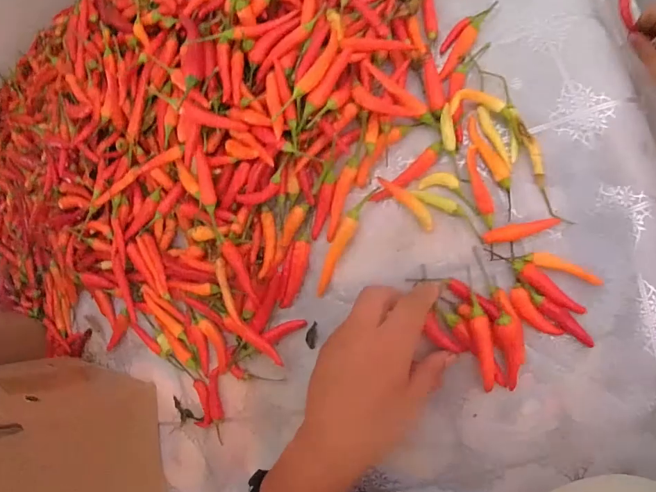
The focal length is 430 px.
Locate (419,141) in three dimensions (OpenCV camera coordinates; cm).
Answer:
(7.3, -8.3, 32.9)

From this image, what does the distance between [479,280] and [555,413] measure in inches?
4.89

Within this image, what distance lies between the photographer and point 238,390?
1.223 ft

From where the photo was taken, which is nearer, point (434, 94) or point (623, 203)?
point (623, 203)

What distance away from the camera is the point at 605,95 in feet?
0.888

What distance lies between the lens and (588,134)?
10.86 inches

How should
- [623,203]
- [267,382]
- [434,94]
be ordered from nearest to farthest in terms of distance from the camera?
[623,203] < [434,94] < [267,382]

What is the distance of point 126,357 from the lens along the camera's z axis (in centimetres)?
42.8

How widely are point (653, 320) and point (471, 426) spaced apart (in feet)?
0.535

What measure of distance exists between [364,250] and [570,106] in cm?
20.3

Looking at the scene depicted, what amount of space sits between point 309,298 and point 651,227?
0.924ft

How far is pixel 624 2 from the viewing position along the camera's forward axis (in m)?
0.284

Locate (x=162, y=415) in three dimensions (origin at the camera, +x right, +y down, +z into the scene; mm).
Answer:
(-177, 178, 400)

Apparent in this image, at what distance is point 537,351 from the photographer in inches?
11.10

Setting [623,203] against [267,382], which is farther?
[267,382]

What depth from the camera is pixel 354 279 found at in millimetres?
344

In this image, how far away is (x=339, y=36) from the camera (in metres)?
0.320

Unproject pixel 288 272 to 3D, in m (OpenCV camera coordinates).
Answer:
(-0.033, 0.022, 0.353)

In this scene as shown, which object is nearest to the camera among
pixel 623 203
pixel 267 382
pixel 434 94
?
pixel 623 203

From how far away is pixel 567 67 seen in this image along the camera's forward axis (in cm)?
28.4

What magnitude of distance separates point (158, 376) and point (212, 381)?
71 millimetres

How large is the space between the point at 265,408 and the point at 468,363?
7.17 inches

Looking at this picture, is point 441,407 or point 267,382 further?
point 267,382
